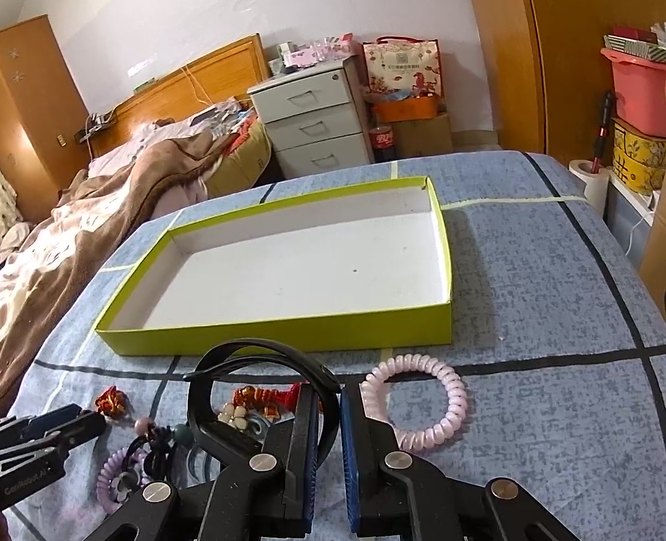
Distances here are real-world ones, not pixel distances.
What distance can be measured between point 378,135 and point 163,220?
3.851 ft

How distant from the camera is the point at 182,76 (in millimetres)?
1568

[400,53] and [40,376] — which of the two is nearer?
[40,376]

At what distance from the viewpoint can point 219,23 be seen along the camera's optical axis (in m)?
1.431

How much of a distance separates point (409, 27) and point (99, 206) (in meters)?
1.577

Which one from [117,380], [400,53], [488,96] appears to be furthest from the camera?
[488,96]

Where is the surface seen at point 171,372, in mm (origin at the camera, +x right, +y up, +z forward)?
(-118, -72, 222)

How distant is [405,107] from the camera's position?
1.399 metres

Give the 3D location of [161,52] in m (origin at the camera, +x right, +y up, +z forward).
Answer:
(-0.992, 1.340, 1.553)

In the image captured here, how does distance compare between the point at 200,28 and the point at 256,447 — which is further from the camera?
the point at 200,28

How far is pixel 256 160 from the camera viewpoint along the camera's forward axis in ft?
4.240

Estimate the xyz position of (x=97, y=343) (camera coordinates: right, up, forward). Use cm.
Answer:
(-23.7, -6.7, 28.1)

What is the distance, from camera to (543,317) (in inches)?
6.81

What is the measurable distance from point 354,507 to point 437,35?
1805 millimetres

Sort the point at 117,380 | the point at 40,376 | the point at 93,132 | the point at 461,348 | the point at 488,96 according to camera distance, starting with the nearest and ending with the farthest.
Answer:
the point at 461,348, the point at 117,380, the point at 40,376, the point at 488,96, the point at 93,132

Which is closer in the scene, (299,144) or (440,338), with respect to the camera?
(440,338)

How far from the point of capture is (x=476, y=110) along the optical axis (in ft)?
4.982

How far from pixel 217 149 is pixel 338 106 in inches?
19.18

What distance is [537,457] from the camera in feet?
0.384

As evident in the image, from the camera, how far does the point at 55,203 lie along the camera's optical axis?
1.748 m

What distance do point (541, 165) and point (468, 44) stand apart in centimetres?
147.6

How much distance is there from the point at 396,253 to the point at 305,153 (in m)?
1.240

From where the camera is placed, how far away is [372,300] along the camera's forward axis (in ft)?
0.730
